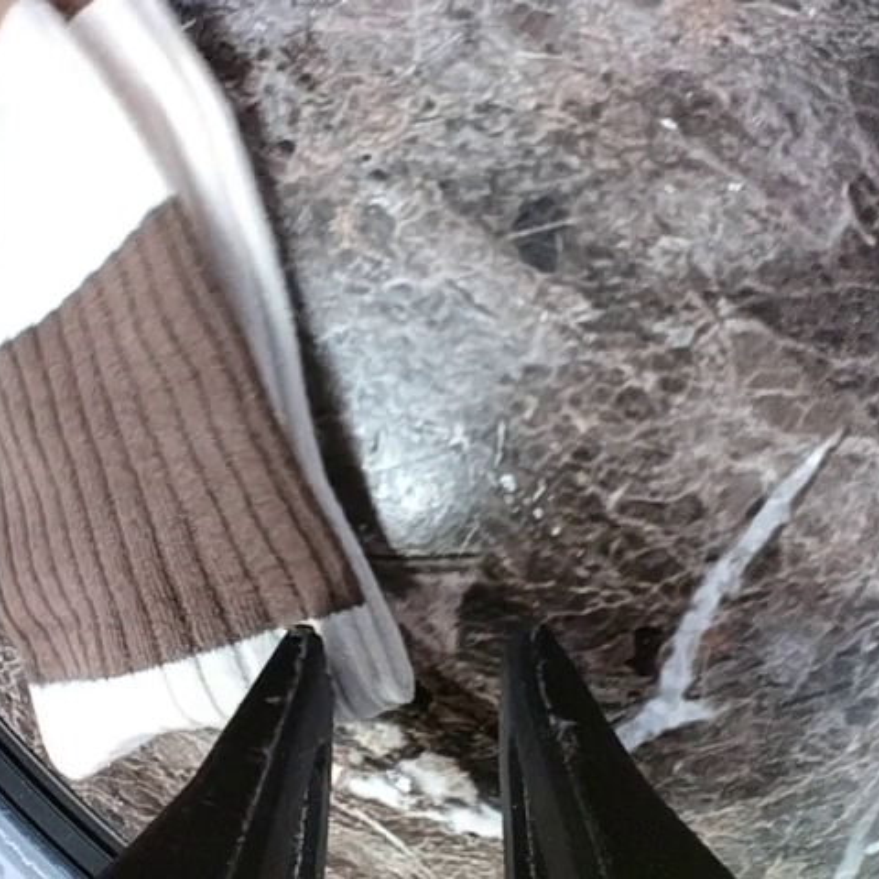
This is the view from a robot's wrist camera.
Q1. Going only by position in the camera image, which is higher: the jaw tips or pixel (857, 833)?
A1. the jaw tips

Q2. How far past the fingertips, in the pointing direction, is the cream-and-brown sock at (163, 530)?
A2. 1.8 cm

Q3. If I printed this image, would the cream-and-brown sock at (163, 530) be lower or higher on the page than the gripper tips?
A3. higher

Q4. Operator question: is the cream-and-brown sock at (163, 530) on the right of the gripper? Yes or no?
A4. no

